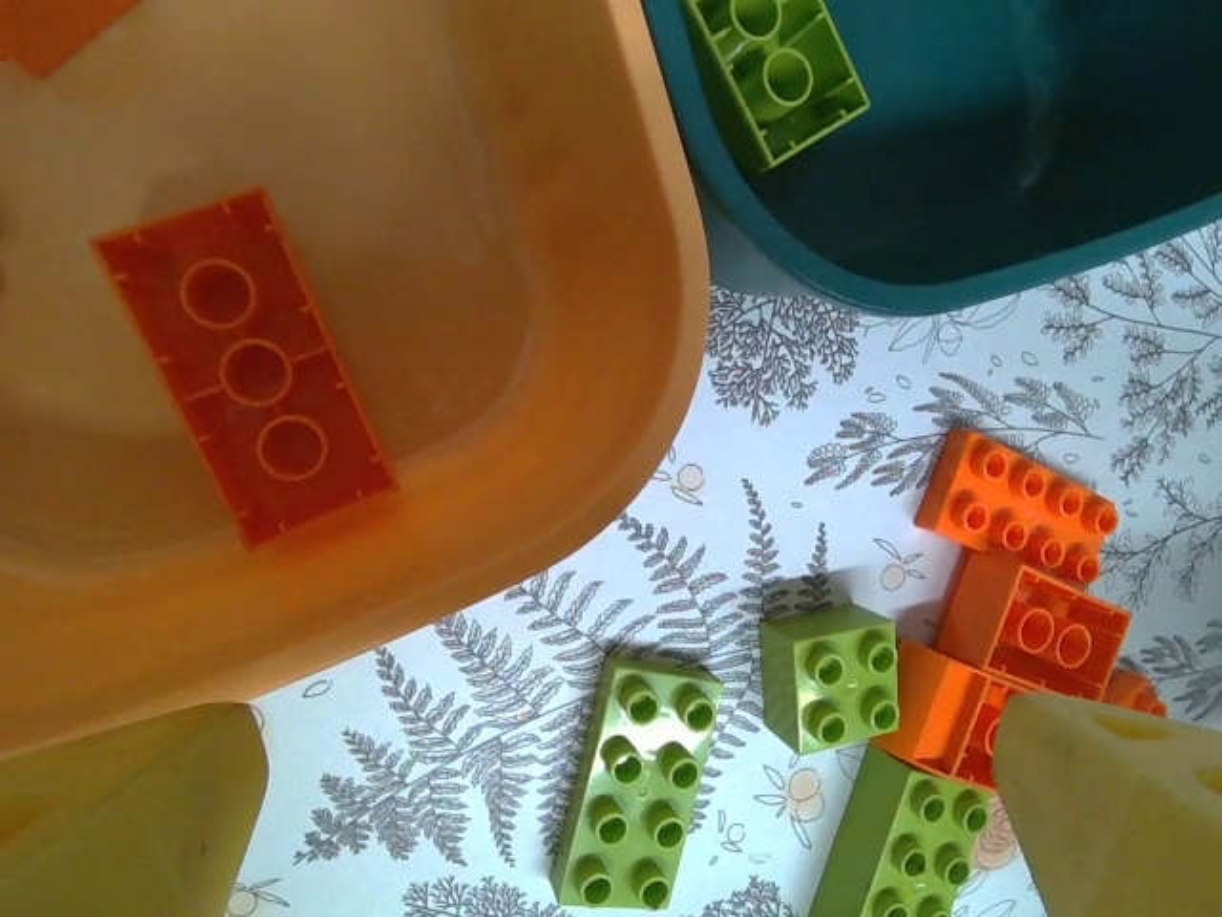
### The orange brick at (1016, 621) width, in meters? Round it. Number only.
0.03

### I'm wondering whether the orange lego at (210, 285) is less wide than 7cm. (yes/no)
yes

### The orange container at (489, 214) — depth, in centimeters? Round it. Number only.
17

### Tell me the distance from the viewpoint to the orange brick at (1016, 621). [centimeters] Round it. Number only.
21

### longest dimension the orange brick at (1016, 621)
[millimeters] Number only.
54

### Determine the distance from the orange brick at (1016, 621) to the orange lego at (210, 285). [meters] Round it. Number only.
0.22

